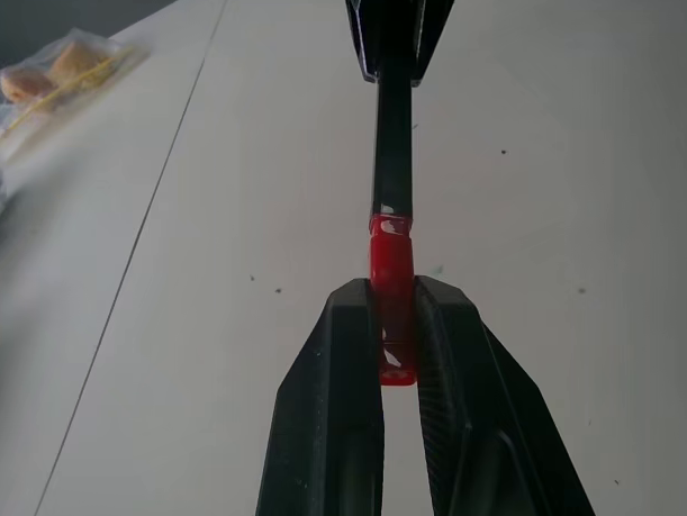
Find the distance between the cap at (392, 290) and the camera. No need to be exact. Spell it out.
nine centimetres
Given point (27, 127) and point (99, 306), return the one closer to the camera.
point (99, 306)
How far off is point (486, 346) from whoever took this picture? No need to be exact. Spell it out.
seven centimetres
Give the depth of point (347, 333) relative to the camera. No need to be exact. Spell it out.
seven centimetres
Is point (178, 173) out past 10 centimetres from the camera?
yes
